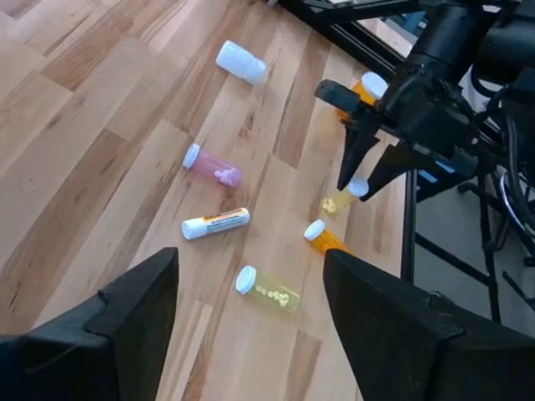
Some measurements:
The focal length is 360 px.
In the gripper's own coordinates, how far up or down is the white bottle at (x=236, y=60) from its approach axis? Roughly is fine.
3in up
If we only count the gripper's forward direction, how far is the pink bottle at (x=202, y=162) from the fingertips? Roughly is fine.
~11in
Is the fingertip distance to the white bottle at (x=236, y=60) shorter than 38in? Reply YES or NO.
YES
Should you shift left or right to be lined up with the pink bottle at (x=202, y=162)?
left
